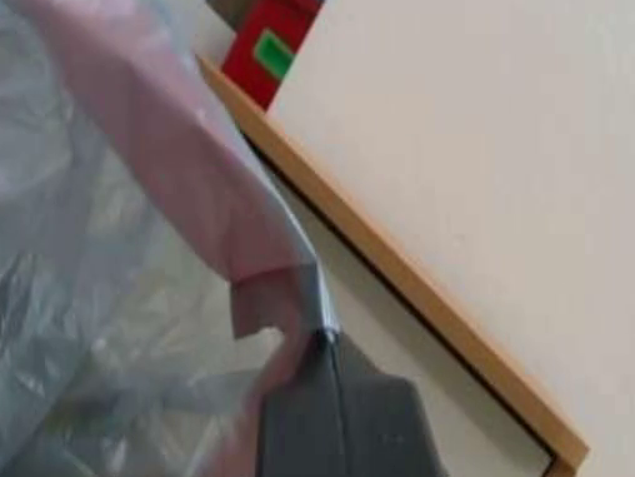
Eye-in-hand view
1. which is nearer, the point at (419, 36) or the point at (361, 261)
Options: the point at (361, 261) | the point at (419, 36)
the point at (361, 261)
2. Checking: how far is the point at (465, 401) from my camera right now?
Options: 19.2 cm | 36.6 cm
36.6 cm
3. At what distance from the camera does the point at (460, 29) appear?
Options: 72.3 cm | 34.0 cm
72.3 cm
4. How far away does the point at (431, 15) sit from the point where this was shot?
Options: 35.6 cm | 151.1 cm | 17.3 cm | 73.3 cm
73.3 cm
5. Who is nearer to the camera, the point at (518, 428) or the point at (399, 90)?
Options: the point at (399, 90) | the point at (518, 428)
the point at (518, 428)
